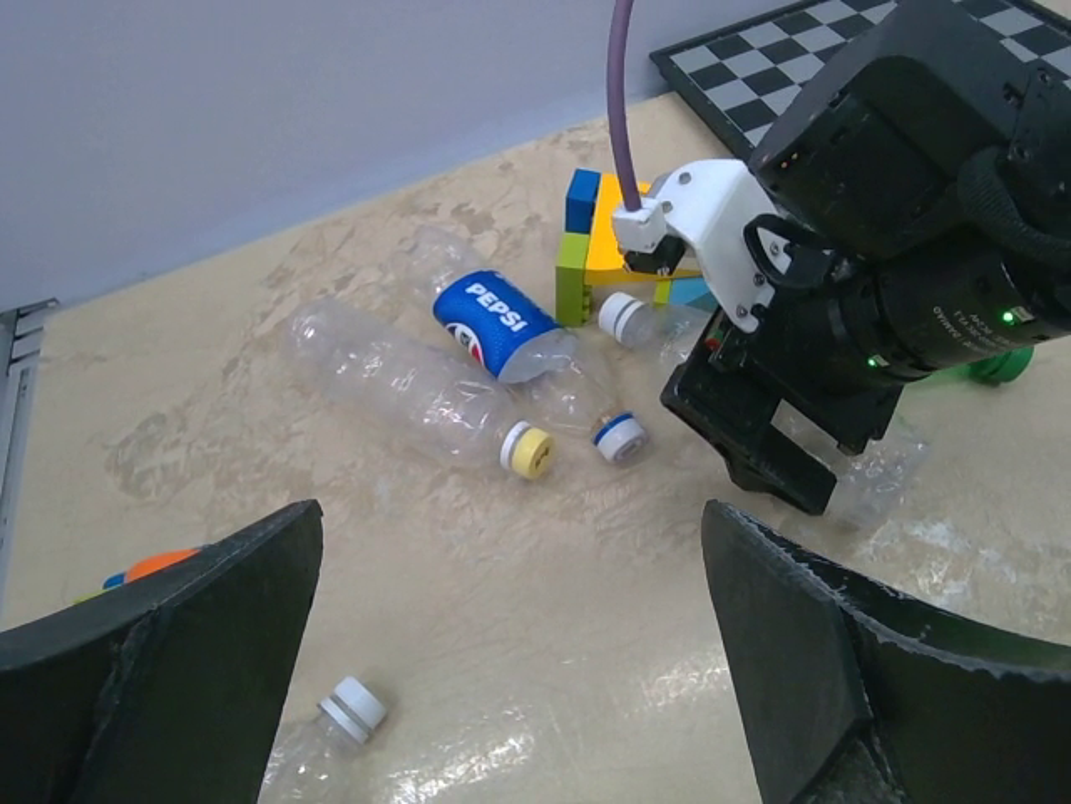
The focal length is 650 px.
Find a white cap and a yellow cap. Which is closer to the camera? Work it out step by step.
White cap: at (352, 704), depth ≈ 33.8 cm
Yellow cap: at (529, 448), depth ≈ 38.5 cm
Comparison: 33.8 < 38.5
Closer: white cap
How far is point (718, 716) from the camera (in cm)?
33.5
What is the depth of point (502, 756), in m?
0.341
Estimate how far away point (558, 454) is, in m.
0.431
